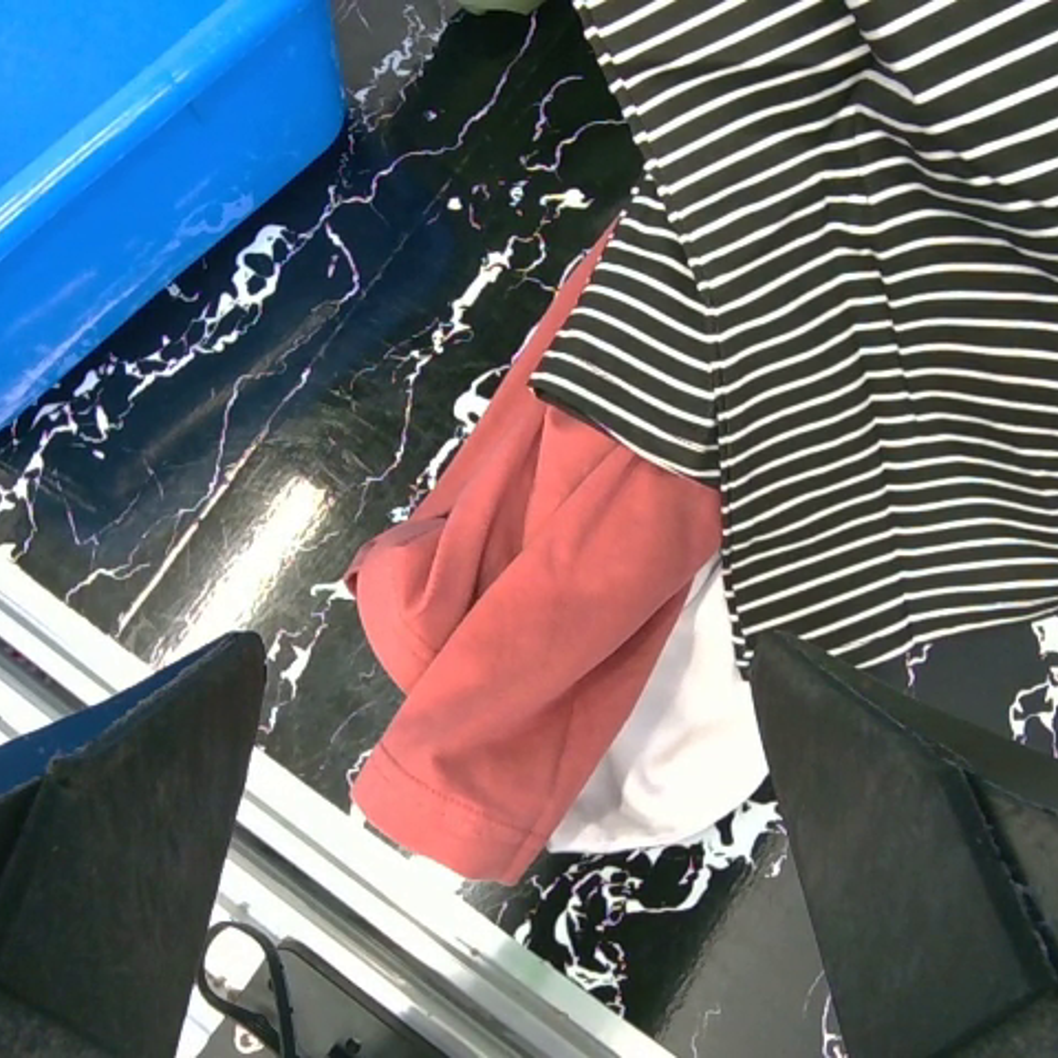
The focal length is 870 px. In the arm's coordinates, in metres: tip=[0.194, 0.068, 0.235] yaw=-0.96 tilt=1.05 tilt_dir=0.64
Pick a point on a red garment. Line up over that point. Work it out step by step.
Red garment: at (519, 607)
Where the gripper would land: (541, 674)
Error right in the image ≈ -0.009 m
Error up in the image ≈ 0.026 m
Image right, in the arm's axes = (cos(yaw), sin(yaw)) = (cos(-0.96), sin(-0.96)) = (0.574, -0.819)
Image up, in the arm's axes = (-sin(yaw), cos(yaw)) = (0.819, 0.574)
Move = error right × image right + error up × image up = -0.009 × (0.574, -0.819) + 0.026 × (0.819, 0.574) = (0.016, 0.022) m
Goal = tip + move = (0.194, 0.068) + (0.016, 0.022) = (0.210, 0.090) m
Distance to move = √(0.016² + 0.022²) = 0.027 m
Lined up already (within 0.02 m)? 0.027 ≥ 0.02, so no
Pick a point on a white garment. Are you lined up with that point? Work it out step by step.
White garment: at (686, 761)
Where the gripper would land: (541, 674)
Error right in the image ≈ 0.056 m
Error up in the image ≈ -0.035 m
Image right, in the arm's axes = (cos(yaw), sin(yaw)) = (cos(-0.96), sin(-0.96)) = (0.574, -0.819)
Image up, in the arm's axes = (-sin(yaw), cos(yaw)) = (0.819, 0.574)
Move = error right × image right + error up × image up = 0.056 × (0.574, -0.819) + (-0.035) × (0.819, 0.574) = (0.003, -0.066) m
Goal = tip + move = (0.194, 0.068) + (0.003, -0.066) = (0.197, 0.002) m
Distance to move = √(0.003² + (-0.066)²) = 0.066 m
Lined up (within 0.02 m)? 0.066 ≥ 0.02, so no
